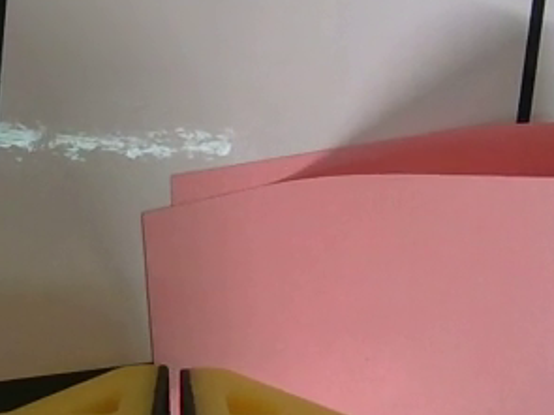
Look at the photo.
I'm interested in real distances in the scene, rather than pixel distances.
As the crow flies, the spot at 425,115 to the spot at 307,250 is 3.3 cm.
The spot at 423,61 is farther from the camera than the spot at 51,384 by 3.1 cm.
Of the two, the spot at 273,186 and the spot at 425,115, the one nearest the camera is the spot at 273,186.
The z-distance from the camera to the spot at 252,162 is 10.4 cm.
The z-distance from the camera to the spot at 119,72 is 8.8 cm.
